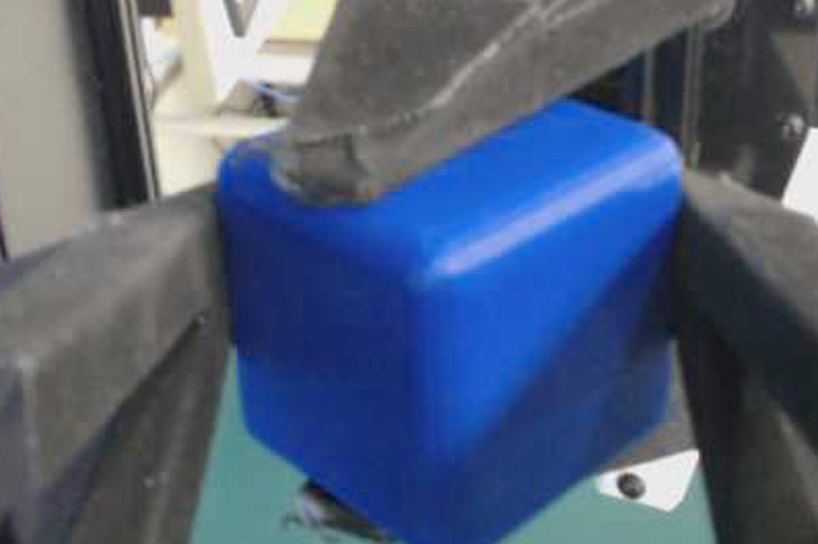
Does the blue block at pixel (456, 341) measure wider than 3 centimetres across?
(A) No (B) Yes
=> (B) Yes
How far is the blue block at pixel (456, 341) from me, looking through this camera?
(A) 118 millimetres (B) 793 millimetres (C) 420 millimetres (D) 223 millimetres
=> (A) 118 millimetres
